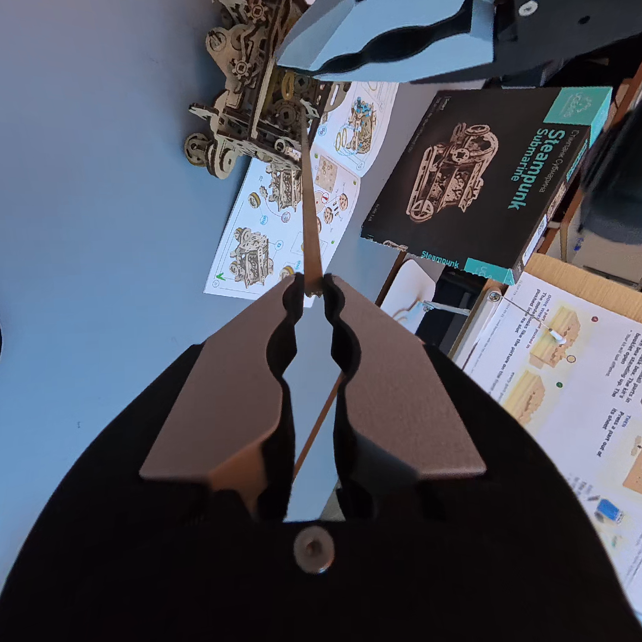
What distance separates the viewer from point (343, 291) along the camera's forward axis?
118 mm

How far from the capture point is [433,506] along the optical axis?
0.202 ft

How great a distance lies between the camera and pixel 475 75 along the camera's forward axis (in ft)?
0.531

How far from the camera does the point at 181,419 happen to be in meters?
0.075

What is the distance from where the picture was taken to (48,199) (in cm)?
18.8

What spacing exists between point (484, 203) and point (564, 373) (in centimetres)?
23.0

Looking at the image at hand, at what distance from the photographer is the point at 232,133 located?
0.705 ft

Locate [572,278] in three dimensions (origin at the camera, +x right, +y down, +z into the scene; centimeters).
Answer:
(30.0, -5.3, 41.4)

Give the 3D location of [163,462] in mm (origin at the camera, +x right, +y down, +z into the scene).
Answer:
(-30, 26, 67)

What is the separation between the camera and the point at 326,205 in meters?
0.341

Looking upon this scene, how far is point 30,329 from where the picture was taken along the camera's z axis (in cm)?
20.9

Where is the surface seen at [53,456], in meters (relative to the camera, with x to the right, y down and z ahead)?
(-0.192, 0.095, 0.253)

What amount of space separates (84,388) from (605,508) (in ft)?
1.721

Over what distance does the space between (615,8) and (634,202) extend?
86mm

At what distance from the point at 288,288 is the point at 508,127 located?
34.8 centimetres

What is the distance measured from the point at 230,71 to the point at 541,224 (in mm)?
280

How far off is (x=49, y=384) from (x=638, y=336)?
22.06 inches

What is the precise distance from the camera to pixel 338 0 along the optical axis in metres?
0.128
